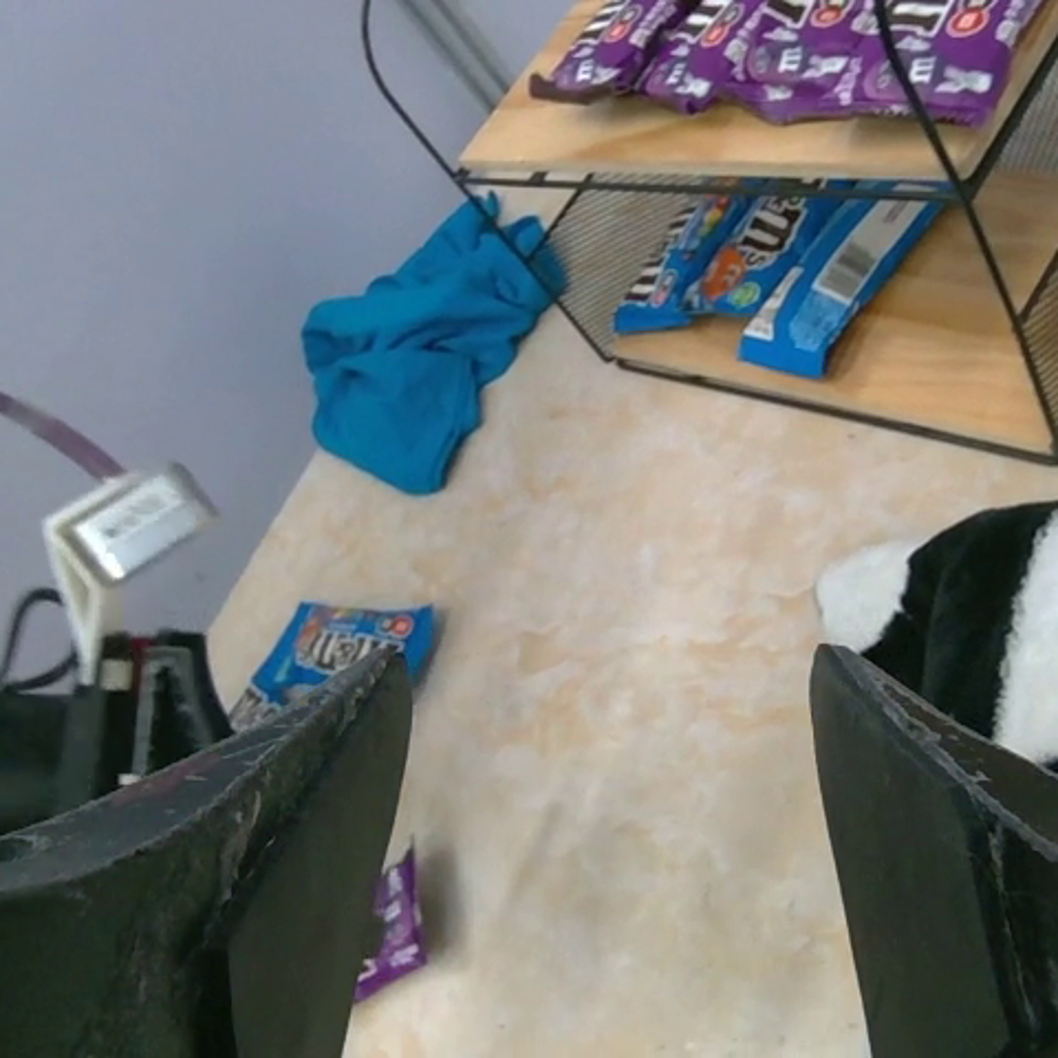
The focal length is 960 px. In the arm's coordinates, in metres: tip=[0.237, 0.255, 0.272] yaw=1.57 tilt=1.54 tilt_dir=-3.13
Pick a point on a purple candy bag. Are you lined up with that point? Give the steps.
Purple candy bag: pixel (598, 71)
Going straight down, the gripper lands at: (1016, 998)
Offset right in the picture: about -0.042 m
Offset up in the picture: about 0.329 m
Picture right, in the arm's axes = (cos(yaw), sin(yaw)) = (cos(1.57), sin(1.57)) = (0.001, 1.000)
Picture up, in the arm's axes = (-sin(yaw), cos(yaw)) = (-1.000, 0.001)
Move = offset right * picture right + offset up * picture up = -0.042 * (0.001, 1.000) + 0.329 * (-1.000, 0.001) = (-0.329, -0.042) m
New position = tip + move = (0.237, 0.255) + (-0.329, -0.042) = (-0.092, 0.213) m
Distance to move = sqrt((-0.329)^2 + (-0.042)^2) = 0.332 m
Lined up (within 0.02 m)? 0.332 >= 0.02, so no
